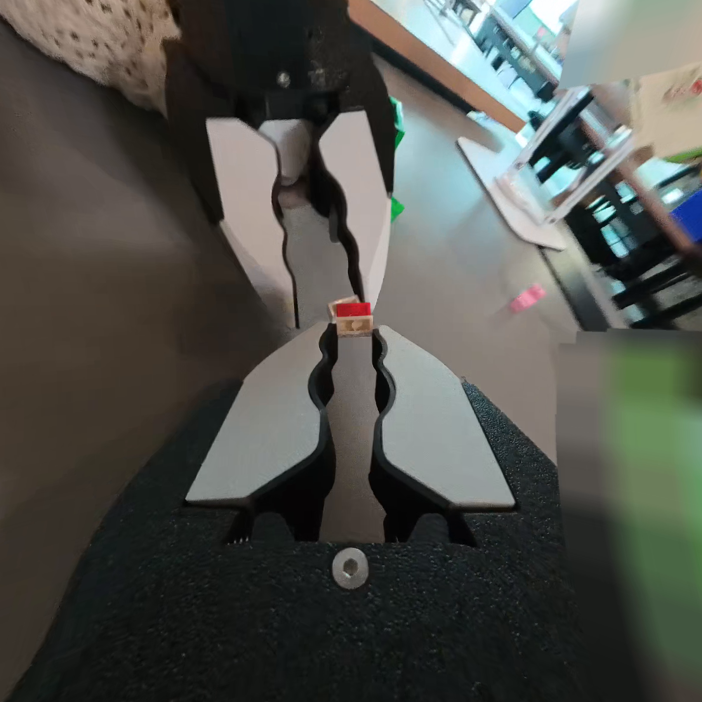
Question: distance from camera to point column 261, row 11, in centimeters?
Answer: Estimated at 13.1 centimeters.

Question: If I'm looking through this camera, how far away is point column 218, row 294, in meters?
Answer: Estimated at 0.178 meters.

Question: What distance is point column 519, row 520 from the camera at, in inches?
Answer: Estimated at 2.3 inches.

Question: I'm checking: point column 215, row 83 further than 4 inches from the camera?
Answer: Yep.

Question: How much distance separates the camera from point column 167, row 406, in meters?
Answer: Maybe 0.139 meters.

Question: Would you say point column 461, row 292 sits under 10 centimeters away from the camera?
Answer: Nope.

